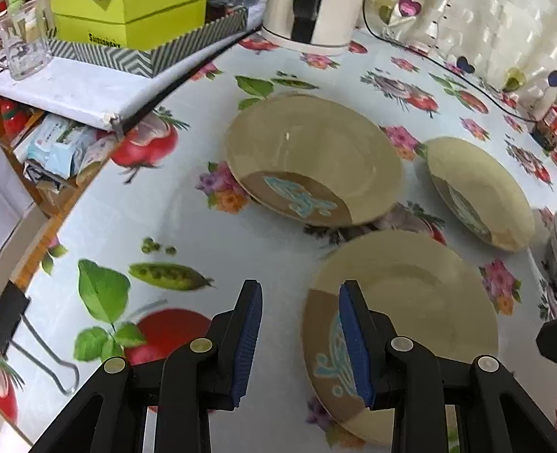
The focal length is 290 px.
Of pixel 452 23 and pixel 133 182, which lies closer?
pixel 133 182

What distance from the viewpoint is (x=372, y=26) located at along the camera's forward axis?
1.557 feet

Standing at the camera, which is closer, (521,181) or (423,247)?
(423,247)

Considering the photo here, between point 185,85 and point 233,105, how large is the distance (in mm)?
62

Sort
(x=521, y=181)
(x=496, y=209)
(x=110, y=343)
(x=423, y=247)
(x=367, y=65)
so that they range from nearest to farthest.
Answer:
(x=110, y=343) < (x=423, y=247) < (x=496, y=209) < (x=521, y=181) < (x=367, y=65)

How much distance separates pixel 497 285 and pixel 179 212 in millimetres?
270

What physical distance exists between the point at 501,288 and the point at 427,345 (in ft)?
0.341

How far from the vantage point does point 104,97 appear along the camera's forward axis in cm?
26.4

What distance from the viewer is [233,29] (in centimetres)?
38.3

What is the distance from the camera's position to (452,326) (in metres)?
0.174

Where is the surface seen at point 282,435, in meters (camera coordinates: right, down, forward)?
(0.000, 0.116, 0.133)

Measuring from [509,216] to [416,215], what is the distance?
0.126 metres

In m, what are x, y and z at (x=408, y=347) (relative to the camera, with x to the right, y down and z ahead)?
(0.037, 0.036, 0.074)

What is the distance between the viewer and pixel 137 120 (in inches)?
11.49

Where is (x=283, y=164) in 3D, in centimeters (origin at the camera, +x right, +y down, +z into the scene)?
(0.3, -4.8, 22.7)

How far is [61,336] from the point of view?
5.54 inches

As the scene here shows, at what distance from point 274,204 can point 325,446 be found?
154 millimetres

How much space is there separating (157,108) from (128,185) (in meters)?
0.090

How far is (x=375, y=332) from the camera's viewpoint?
8.5 cm

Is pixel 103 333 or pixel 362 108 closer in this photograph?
pixel 103 333

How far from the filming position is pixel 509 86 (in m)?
0.443

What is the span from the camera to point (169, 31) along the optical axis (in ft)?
1.007

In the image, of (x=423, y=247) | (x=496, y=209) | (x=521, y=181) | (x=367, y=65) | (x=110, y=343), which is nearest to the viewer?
(x=110, y=343)
